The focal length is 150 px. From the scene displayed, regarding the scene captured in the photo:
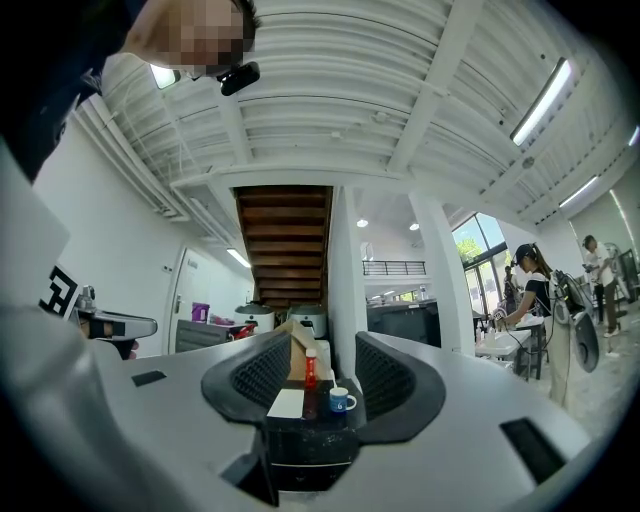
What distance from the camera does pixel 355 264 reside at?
1.270m

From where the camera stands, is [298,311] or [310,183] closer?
[310,183]

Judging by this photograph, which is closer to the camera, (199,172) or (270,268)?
(199,172)

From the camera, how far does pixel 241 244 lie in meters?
2.854

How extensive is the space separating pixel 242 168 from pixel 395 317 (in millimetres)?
2045

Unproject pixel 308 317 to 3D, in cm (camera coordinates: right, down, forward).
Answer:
(-15.1, 74.8, 179.8)

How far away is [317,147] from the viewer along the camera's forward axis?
1398mm

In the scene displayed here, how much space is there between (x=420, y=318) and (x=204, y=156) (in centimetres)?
283.2

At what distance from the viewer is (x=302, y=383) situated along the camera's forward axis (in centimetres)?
71.6

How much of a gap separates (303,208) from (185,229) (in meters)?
2.187

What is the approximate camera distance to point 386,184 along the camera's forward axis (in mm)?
1563

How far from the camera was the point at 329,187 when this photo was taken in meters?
1.772

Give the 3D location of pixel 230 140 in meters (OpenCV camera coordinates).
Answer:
(-0.840, -1.092, 1.072)

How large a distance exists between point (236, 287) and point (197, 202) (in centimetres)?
284.1

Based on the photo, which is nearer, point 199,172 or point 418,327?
point 418,327

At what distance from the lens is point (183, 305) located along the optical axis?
208.0 cm

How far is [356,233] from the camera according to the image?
4.561 ft

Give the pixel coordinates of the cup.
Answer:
[341,400]
